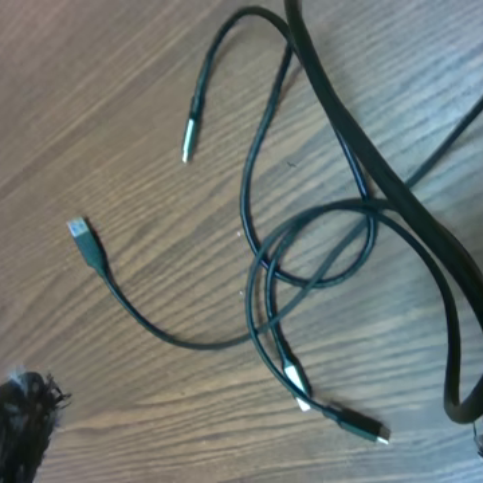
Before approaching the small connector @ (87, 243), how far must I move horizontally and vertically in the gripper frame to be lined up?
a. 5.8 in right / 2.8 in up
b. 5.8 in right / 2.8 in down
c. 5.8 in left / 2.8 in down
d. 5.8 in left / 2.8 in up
c.
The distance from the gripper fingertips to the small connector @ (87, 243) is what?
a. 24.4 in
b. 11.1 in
b.
